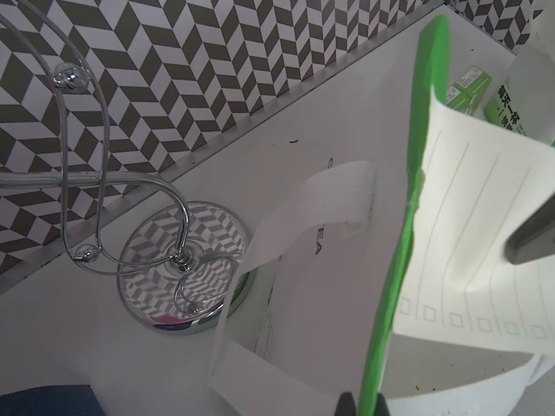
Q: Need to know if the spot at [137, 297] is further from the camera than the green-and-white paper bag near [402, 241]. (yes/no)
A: yes
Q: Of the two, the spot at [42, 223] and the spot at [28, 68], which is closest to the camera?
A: the spot at [28, 68]
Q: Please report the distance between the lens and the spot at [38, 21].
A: 32.0 cm
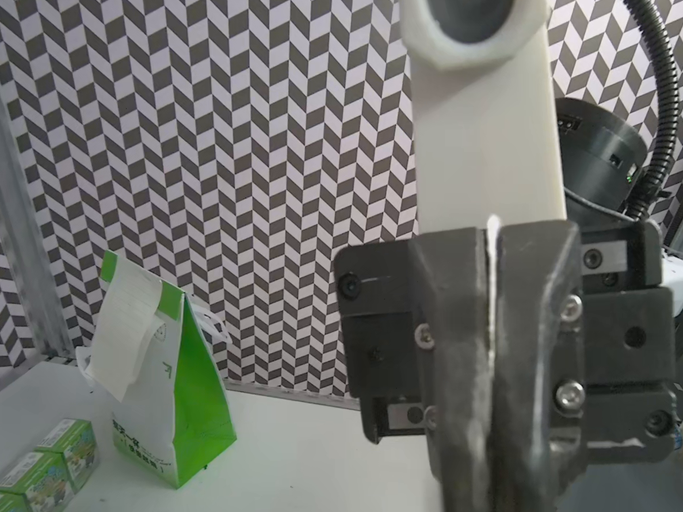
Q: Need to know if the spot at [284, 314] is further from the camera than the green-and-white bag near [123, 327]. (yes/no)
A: yes
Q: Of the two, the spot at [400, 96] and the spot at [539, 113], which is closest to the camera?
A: the spot at [539, 113]
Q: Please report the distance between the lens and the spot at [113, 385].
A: 47.6 cm
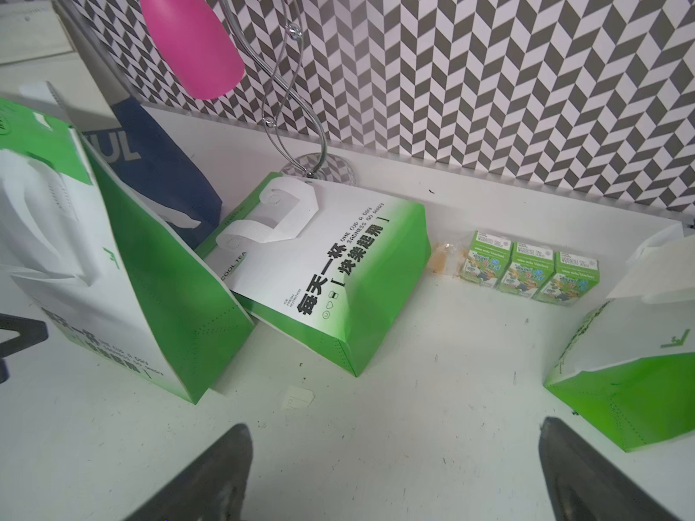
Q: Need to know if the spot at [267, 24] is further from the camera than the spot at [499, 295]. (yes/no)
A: yes
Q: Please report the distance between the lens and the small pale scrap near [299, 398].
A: 35.0 cm
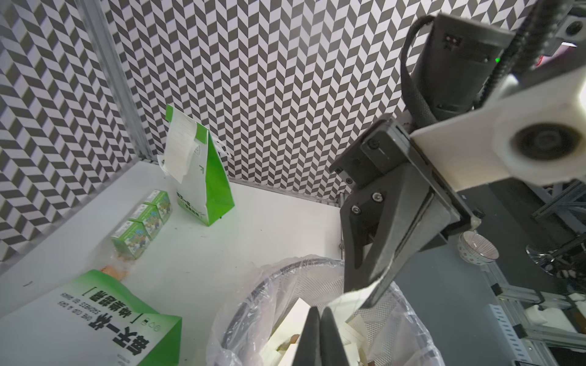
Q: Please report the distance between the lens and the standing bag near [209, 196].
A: 52.4 cm
